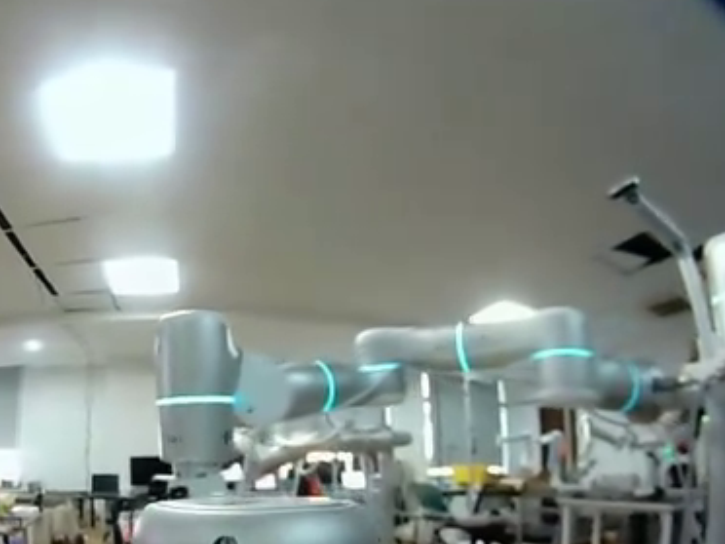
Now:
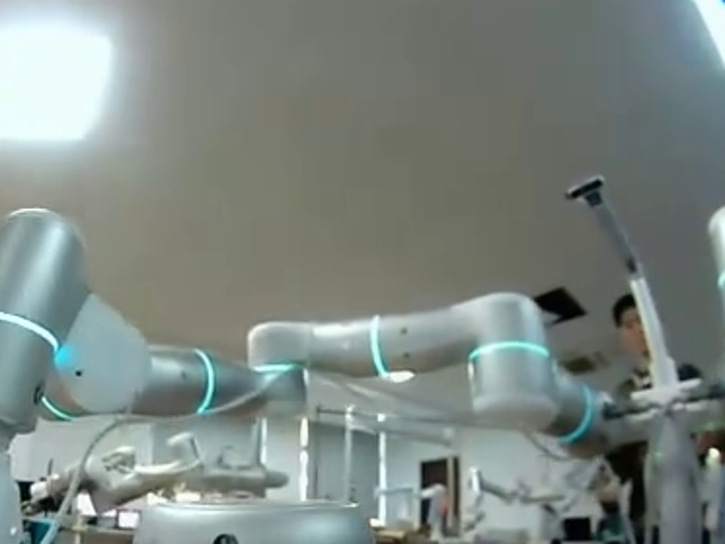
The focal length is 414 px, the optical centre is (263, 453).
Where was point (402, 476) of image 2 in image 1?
[522, 423]
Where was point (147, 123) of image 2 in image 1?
[230, 132]
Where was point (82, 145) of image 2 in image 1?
[172, 160]
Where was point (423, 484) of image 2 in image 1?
[542, 430]
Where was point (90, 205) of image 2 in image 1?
[192, 209]
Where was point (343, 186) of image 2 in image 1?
[425, 160]
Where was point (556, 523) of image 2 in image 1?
[662, 469]
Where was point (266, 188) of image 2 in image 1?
[354, 171]
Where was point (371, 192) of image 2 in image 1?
[451, 162]
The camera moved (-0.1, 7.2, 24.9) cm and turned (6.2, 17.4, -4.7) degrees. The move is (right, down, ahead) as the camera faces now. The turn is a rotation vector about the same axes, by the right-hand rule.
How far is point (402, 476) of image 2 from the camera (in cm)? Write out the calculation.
Same point in image 1: (522, 423)
Lens distortion: too large to triangulate
Depth ≈ 504.9 cm
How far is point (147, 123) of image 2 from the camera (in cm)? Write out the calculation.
Same point in image 1: (230, 132)
Lens distortion: too large to triangulate
Depth ≈ 138.0 cm
